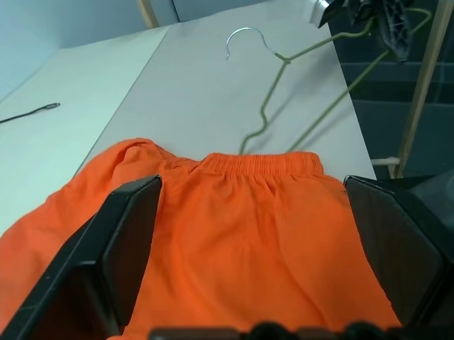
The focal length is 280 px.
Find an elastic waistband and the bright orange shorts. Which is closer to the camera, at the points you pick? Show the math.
Elastic waistband: at (292, 163), depth: about 28.3 cm
Bright orange shorts: at (256, 239), depth: about 24.1 cm
Depths: 24.1 < 28.3
Answer: bright orange shorts
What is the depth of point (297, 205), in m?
0.252
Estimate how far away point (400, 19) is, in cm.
28.5
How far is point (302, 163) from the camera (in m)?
0.276
